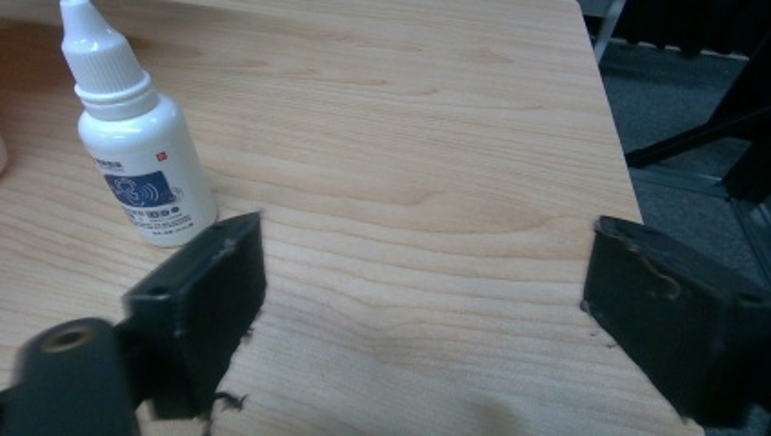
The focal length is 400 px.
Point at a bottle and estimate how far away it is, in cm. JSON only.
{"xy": [137, 155], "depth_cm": 12.8}
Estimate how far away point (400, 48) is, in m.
0.297
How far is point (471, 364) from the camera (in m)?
0.126
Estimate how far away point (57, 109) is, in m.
0.217
